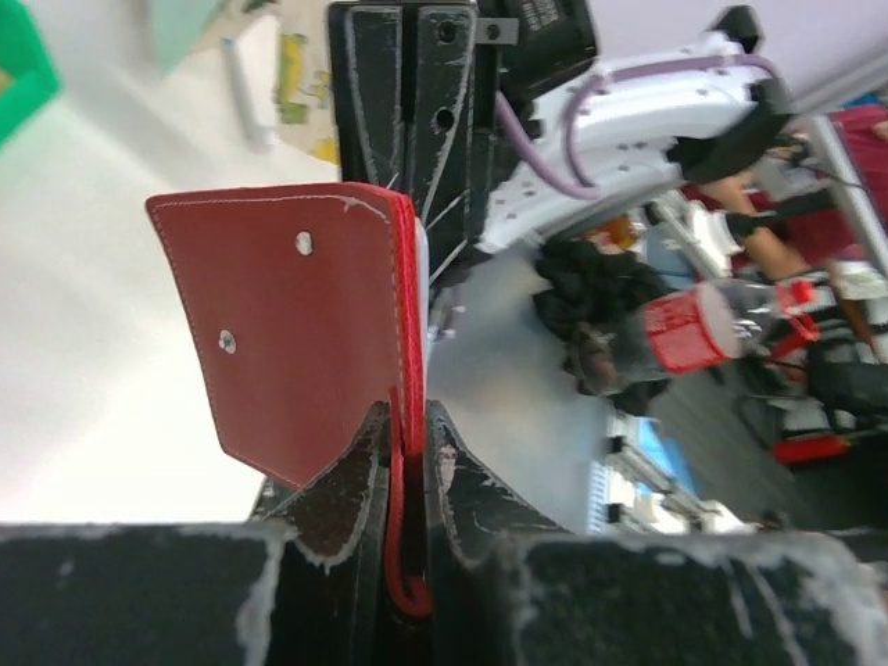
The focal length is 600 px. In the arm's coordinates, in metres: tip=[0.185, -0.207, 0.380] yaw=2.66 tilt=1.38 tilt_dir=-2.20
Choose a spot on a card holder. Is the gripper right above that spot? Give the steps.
Card holder: at (290, 333)
Going straight down, the gripper lands at: (72, 546)
Offset right in the picture ≈ -0.015 m (as if seen from straight overhead; perspective puts the point's pixel right of the landing spot)
Offset up in the picture ≈ 0.031 m
Picture right, in the arm's axes = (cos(yaw), sin(yaw)) = (cos(2.66), sin(2.66)) = (-0.886, 0.463)
Picture up, in the arm's axes = (-sin(yaw), cos(yaw)) = (-0.463, -0.886)
Move = offset right * picture right + offset up * picture up = -0.015 * (-0.886, 0.463) + 0.031 * (-0.463, -0.886) = (-0.001, -0.034) m
Goal = tip + move = (0.185, -0.207) + (-0.001, -0.034) = (0.184, -0.241) m
Length of the move = sqrt((-0.001)^2 + (-0.034)^2) = 0.034 m
Lined up (within 0.02 m)? 0.034 >= 0.02, so no
